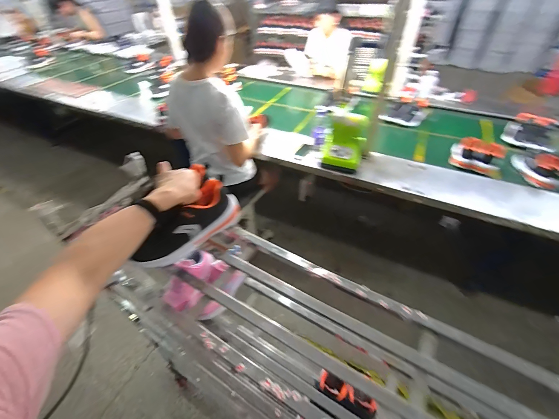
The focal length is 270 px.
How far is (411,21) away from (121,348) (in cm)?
297.9

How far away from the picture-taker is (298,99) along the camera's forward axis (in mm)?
2250

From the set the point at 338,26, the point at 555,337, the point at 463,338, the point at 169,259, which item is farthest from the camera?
the point at 338,26

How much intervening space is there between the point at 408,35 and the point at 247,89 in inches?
54.86

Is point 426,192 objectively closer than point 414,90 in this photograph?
Yes

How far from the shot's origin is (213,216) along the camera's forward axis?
2.044 ft

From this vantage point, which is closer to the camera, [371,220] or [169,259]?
[169,259]

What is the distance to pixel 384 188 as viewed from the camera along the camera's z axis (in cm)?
127.1

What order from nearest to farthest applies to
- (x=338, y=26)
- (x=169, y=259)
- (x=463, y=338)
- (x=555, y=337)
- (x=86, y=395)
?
(x=463, y=338), (x=169, y=259), (x=86, y=395), (x=555, y=337), (x=338, y=26)

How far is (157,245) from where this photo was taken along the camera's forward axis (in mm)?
558

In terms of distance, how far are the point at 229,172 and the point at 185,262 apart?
0.722 m

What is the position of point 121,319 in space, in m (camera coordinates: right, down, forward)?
(-0.912, 0.634, 1.536)

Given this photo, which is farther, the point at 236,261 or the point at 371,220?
the point at 371,220

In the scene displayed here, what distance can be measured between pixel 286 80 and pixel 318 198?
1.103m

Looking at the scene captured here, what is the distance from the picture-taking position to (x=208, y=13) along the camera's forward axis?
3.510ft

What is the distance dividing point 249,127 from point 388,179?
774mm

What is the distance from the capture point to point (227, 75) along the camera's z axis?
2300 millimetres

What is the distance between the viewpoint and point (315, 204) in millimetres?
2405

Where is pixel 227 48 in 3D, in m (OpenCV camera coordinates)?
(-0.228, -0.706, 1.167)

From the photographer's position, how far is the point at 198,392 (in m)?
1.345

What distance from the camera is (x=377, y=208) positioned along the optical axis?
7.122 feet

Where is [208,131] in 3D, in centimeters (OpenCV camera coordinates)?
(-32.9, -36.0, 122.8)
